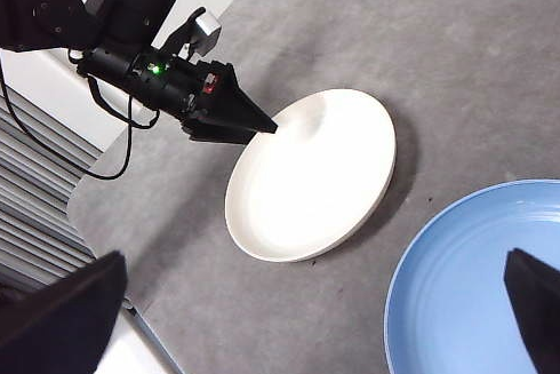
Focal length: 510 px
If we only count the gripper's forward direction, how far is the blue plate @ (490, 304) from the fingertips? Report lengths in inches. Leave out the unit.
7.6
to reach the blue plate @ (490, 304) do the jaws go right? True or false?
True.
